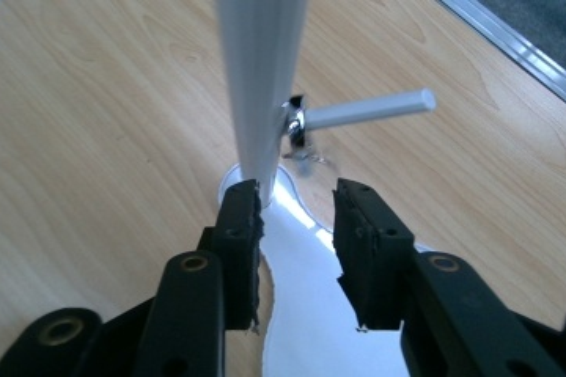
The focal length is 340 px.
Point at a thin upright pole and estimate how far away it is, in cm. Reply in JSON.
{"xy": [263, 77], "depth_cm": 9.7}
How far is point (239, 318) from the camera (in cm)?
7.8
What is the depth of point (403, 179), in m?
0.268
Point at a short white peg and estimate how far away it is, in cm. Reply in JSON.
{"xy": [368, 109], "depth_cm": 11.5}
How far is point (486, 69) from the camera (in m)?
0.293
